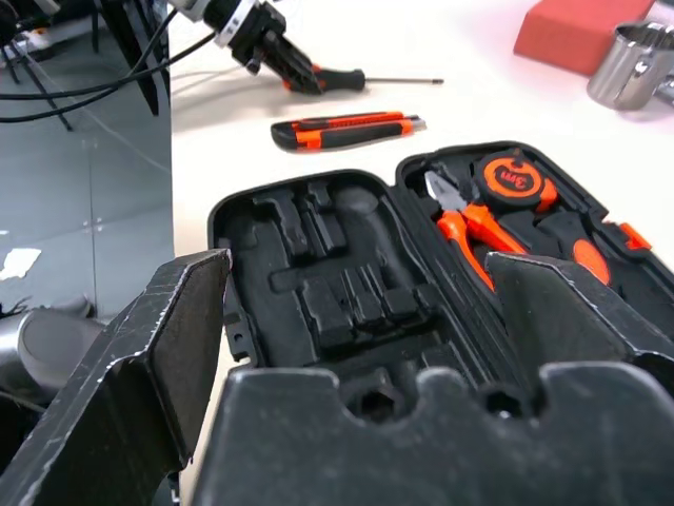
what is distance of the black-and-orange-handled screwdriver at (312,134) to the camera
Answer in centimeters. Roughly 38.8 cm.
